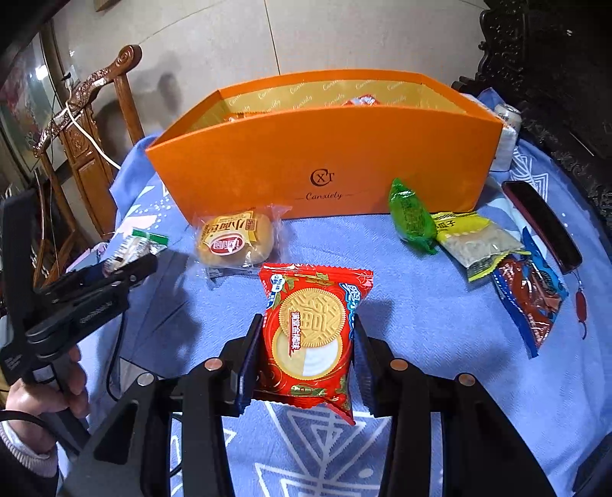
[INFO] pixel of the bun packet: column 235, row 241
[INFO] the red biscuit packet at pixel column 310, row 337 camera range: 10 centimeters
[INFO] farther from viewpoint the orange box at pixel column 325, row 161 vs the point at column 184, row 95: the point at column 184, row 95
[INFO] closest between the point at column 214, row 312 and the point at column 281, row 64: the point at column 214, row 312
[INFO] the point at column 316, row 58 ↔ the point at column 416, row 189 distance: 42 centimeters
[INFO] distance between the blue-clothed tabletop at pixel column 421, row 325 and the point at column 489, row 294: 8 centimeters
